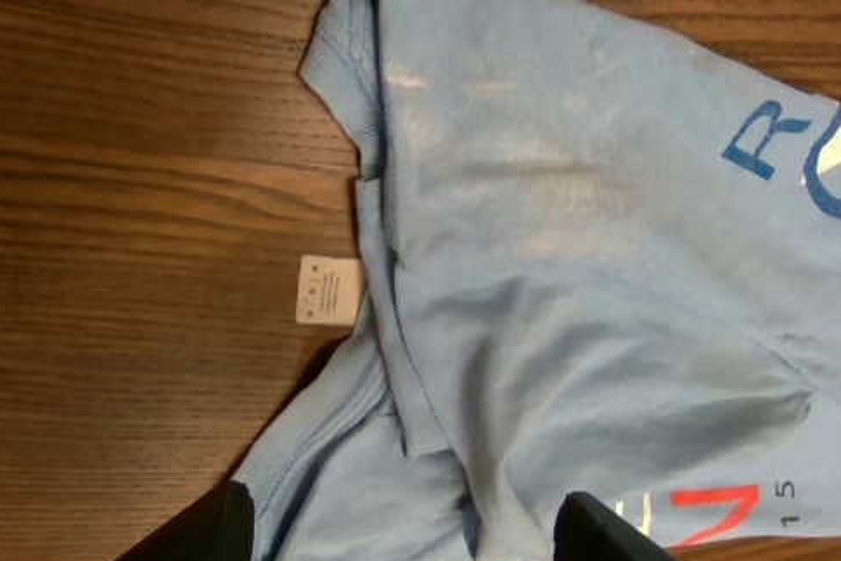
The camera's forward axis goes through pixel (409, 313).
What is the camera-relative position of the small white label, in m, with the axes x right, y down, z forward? -0.029, -0.014, 0.207
